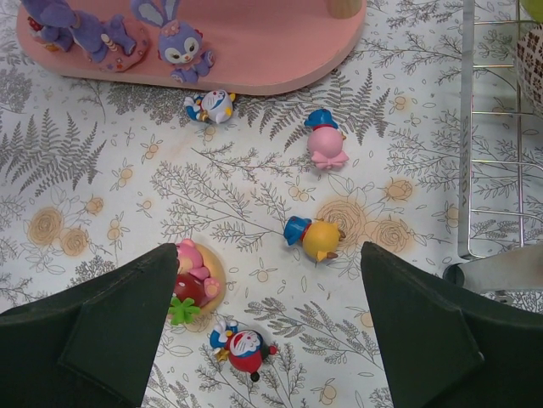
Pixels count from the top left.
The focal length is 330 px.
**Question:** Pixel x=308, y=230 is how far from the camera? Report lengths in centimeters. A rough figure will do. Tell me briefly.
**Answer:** The z-distance from the camera to pixel x=308, y=230 is 26 cm.

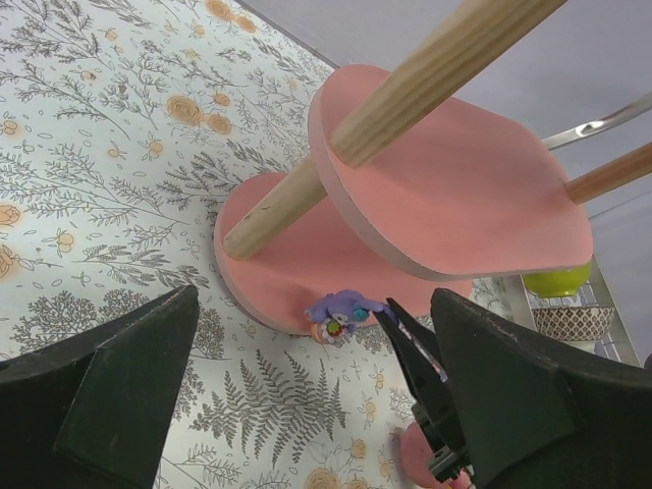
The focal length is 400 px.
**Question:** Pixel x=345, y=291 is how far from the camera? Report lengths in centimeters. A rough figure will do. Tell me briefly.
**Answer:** The z-distance from the camera to pixel x=345, y=291 is 34 cm.

